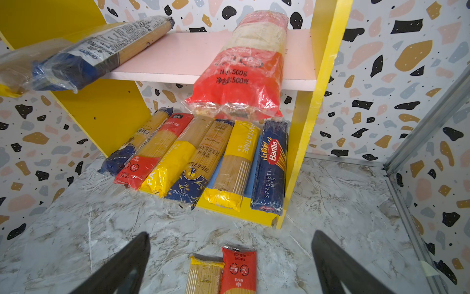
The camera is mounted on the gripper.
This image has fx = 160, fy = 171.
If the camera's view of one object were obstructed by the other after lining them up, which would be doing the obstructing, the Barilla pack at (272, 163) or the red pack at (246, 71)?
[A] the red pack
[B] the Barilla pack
[A]
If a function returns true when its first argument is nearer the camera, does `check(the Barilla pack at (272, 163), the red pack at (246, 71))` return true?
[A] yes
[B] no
[B]
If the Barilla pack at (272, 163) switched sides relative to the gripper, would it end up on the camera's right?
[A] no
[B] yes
[A]
